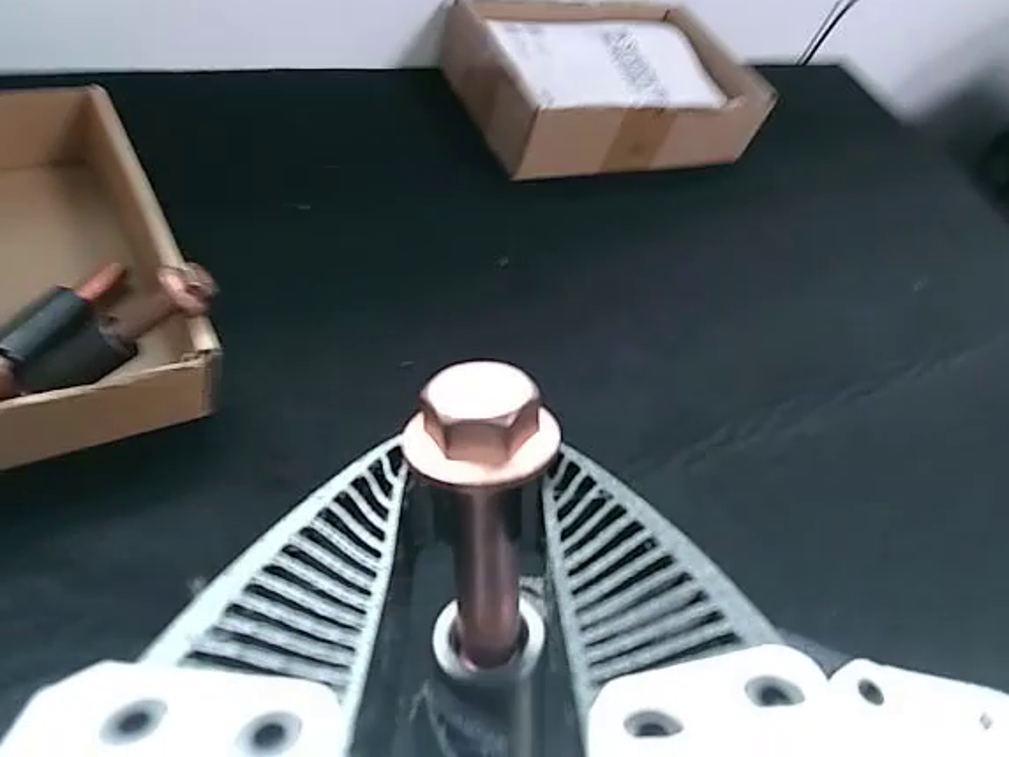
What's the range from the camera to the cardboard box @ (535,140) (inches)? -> I'd estimate 16.8 in.
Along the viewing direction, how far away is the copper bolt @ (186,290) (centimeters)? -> 26.8 cm from the camera.
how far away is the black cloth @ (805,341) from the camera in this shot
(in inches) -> Close to 17.3 in.
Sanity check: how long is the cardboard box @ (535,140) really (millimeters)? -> My estimate is 203 mm.
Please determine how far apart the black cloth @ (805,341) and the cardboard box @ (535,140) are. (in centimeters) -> I get 18.4 cm.
